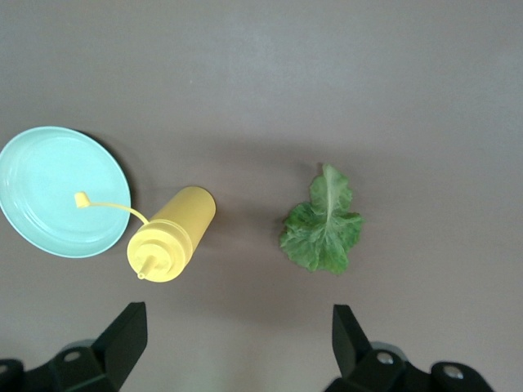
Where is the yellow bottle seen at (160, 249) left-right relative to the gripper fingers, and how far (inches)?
Left by 3.5 inches

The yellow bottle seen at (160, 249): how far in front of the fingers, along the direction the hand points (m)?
0.147 meters

